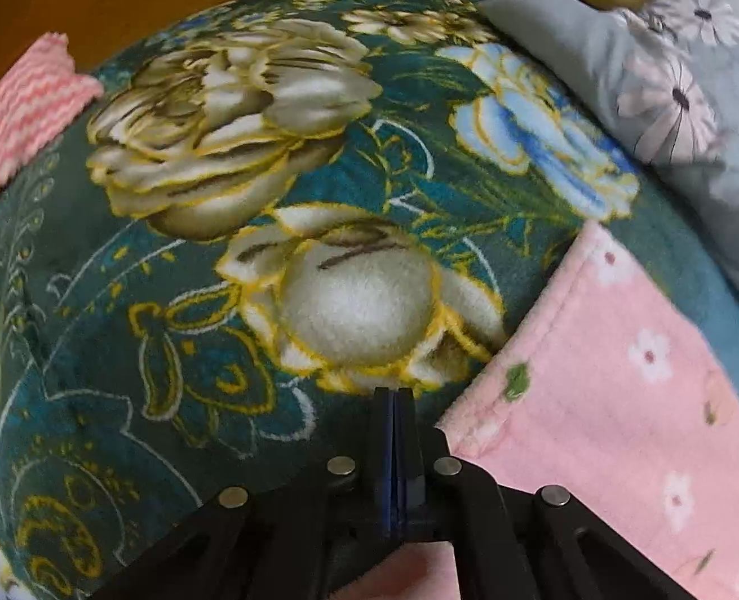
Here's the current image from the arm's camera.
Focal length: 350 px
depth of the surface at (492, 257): 16.8 cm
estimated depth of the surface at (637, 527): 10.9 cm
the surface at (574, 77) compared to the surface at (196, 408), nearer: The surface at (196, 408)
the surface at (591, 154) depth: 21.7 cm
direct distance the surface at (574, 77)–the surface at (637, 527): 34.8 cm
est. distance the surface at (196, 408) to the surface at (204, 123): 16.4 cm
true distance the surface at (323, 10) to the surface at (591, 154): 28.3 cm
